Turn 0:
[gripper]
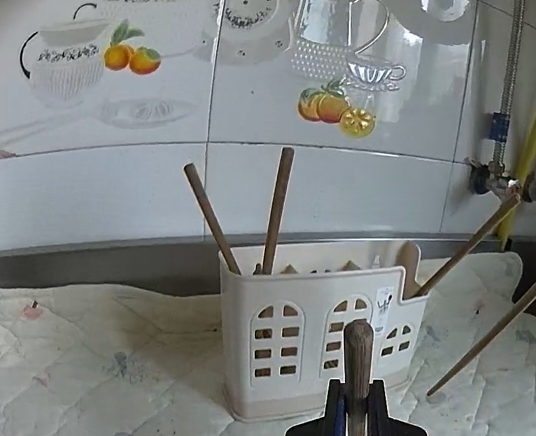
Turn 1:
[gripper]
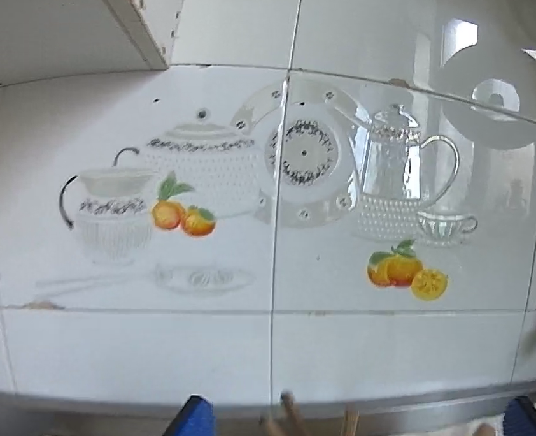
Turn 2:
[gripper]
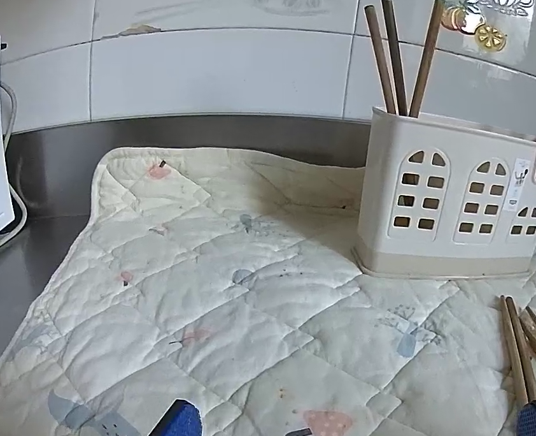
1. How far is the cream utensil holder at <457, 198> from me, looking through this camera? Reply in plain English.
The depth of the cream utensil holder at <457, 198> is 30.7 centimetres.
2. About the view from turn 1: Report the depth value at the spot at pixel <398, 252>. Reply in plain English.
The camera is separated from the spot at pixel <398, 252> by 40.5 centimetres.
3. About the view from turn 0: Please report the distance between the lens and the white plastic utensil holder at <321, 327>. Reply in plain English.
The white plastic utensil holder at <321, 327> appears at a camera distance of 30.8 centimetres.
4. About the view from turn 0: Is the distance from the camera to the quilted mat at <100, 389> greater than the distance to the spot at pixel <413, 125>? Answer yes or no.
No
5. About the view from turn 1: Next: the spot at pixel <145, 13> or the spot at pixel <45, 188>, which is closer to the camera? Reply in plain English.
Comparing the spot at pixel <145, 13> with the spot at pixel <45, 188>, the nearer to the camera is the spot at pixel <145, 13>.
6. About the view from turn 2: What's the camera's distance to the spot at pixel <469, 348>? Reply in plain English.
The spot at pixel <469, 348> appears at a camera distance of 24.0 centimetres.
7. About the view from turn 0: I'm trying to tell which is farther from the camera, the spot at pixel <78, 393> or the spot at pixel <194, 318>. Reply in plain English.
Between the spot at pixel <78, 393> and the spot at pixel <194, 318>, the greater distance from the camera belongs to the spot at pixel <194, 318>.
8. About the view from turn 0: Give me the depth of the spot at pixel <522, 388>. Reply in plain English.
The distance between the camera and the spot at pixel <522, 388> comes out to 34.3 centimetres.
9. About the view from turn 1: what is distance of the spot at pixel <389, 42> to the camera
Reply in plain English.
Looking through the camera, the spot at pixel <389, 42> is about 39.0 centimetres away.
